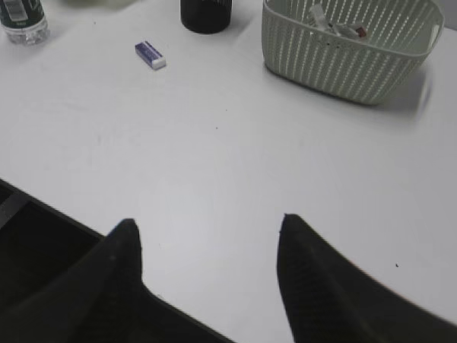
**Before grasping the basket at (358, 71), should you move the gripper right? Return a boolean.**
True

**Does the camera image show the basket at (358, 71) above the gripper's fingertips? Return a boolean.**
True

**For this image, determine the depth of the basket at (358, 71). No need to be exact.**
0.44 m

